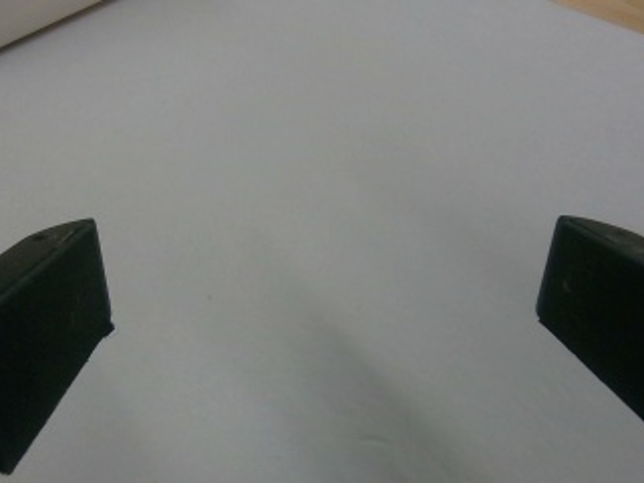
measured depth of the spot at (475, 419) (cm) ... 15.1
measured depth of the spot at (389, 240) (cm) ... 19.5
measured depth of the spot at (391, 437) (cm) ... 14.8
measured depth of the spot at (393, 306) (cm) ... 17.6
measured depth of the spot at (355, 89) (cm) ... 25.8
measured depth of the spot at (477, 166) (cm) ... 22.0
